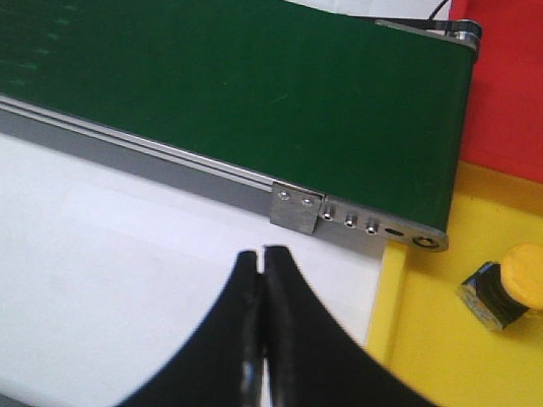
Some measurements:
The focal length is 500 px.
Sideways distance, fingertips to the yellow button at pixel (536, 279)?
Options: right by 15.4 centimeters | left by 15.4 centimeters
right by 15.4 centimeters
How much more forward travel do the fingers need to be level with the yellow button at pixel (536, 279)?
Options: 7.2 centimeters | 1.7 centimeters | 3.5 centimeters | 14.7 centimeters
14.7 centimeters
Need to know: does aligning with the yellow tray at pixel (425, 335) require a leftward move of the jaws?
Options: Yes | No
No
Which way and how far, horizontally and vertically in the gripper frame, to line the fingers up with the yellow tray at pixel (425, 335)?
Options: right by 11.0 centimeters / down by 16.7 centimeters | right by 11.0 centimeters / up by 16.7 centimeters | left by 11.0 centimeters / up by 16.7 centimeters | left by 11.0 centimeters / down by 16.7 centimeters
right by 11.0 centimeters / down by 16.7 centimeters
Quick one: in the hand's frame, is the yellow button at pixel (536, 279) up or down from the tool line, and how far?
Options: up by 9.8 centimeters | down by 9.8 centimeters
down by 9.8 centimeters
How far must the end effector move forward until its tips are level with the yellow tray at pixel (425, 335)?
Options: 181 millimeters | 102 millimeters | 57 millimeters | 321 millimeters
181 millimeters
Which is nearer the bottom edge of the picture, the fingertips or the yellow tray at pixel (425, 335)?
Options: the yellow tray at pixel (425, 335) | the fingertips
the yellow tray at pixel (425, 335)
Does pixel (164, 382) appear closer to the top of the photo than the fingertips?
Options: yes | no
no
